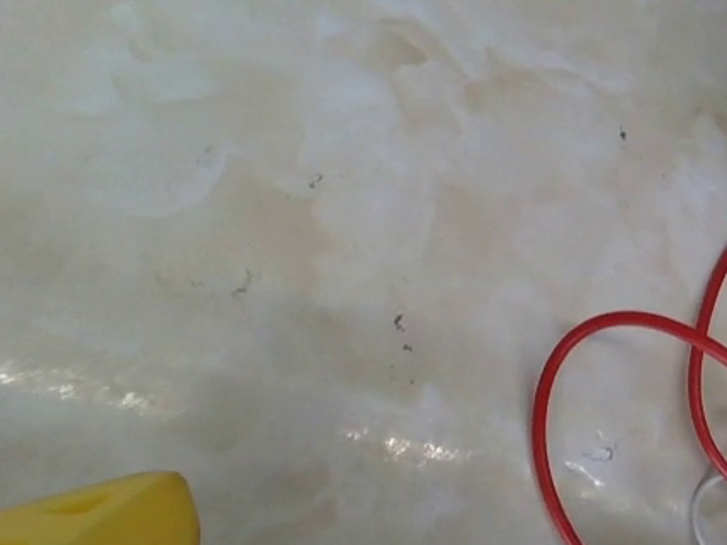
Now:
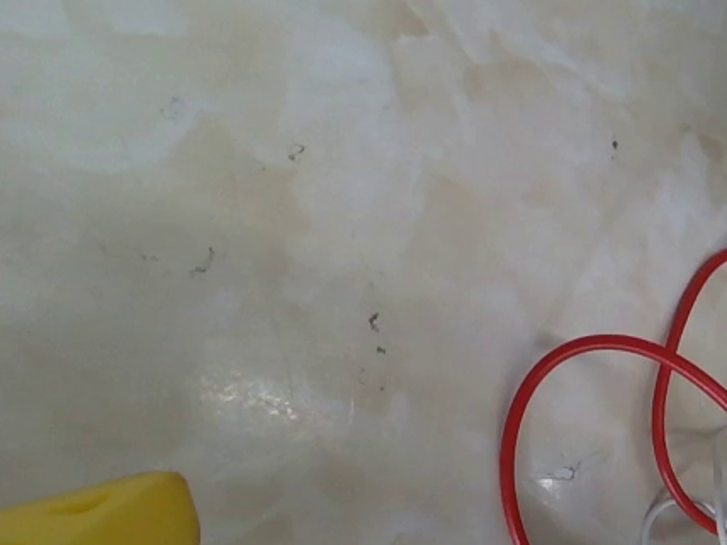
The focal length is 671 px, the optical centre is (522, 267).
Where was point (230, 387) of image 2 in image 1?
[274, 389]
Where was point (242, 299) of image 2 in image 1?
[278, 312]
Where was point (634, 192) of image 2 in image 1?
[648, 178]
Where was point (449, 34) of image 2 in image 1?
[446, 58]
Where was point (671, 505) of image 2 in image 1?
[719, 481]
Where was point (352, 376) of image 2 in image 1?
[382, 372]
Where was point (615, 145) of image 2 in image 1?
[624, 135]
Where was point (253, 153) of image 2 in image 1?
[278, 186]
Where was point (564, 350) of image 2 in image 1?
[581, 330]
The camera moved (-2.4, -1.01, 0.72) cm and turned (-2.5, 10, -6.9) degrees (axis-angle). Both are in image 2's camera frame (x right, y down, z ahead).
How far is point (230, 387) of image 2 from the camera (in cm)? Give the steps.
Same point in image 1: (274, 389)
Lens distortion: small
Corrected for the turn = (274, 389) rotated by (2.5, -10, 6.9) degrees = (120, 328)
Parallax in x = 120 − 230 = -110 px
Pixels from centre = 120 − 522 = -402 px
Depth = (focal length × move right − pixels from centre × move ahead) / parallax = (671 × (-2.4) − (-402) × 0.72) / (-110) = (-1610.4 − (-289.44)) / (-110) = -1320.96 / (-110) = 12.0 cm
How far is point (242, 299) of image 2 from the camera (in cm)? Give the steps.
Same point in image 1: (278, 312)
Lens distortion: small
Corrected for the turn = (278, 312) rotated by (2.5, -10, 6.9) degrees = (133, 246)
Parallax in x = 133 − 242 = -109 px
Pixels from centre = 133 − 522 = -389 px
Depth = (focal length × move right − pixels from centre × move ahead) / parallax = (671 × (-2.4) − (-389) × 0.72) / (-109) = (-1610.4 − (-280.08)) / (-109) = -1330.32 / (-109) = 12.2 cm
